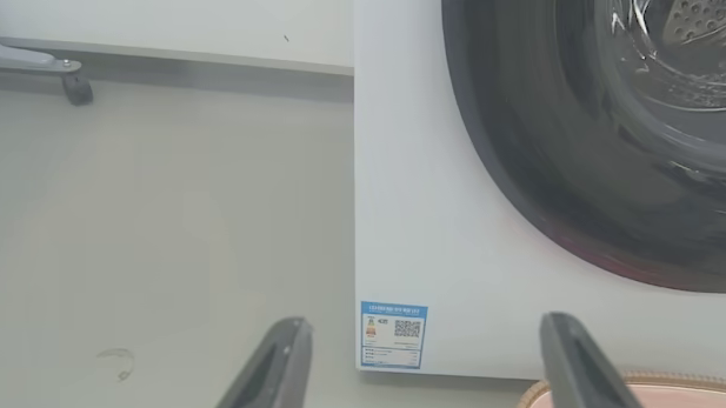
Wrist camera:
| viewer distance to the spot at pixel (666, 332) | 22.1 in. |
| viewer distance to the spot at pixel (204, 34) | 47.6 in. |
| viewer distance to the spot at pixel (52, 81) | 50.2 in. |
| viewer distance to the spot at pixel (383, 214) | 19.7 in. |
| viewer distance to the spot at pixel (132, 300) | 31.1 in. |
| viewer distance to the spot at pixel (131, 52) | 49.1 in. |
